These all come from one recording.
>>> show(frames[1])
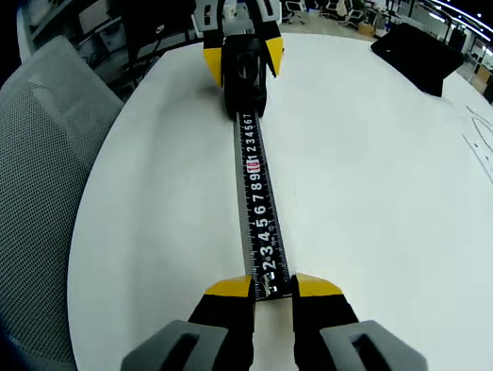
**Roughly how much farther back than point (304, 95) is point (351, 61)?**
76 mm

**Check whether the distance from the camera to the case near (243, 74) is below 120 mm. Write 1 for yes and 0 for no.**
0

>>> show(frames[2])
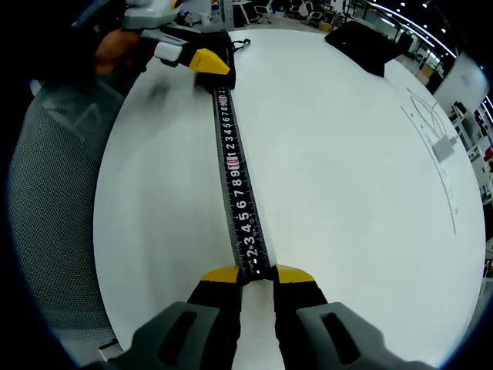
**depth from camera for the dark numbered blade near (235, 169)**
144 mm

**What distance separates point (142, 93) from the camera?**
224 mm

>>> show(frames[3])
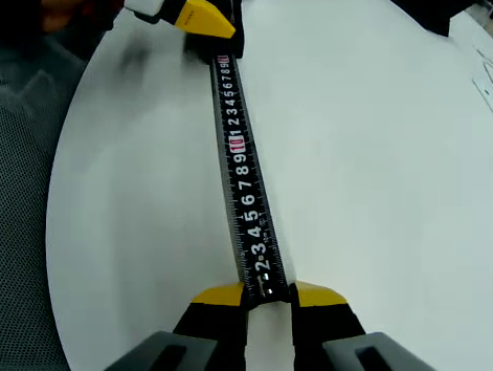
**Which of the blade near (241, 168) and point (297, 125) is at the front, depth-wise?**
the blade near (241, 168)

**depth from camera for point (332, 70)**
181 mm

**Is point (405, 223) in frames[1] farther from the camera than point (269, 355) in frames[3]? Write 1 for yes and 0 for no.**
1

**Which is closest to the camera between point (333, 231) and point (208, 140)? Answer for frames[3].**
point (333, 231)

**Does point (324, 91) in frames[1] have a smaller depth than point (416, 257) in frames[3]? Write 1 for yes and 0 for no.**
0

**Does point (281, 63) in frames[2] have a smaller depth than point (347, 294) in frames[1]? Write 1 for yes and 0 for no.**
0

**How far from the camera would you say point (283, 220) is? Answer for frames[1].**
148 mm

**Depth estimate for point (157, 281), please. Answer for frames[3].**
132 mm

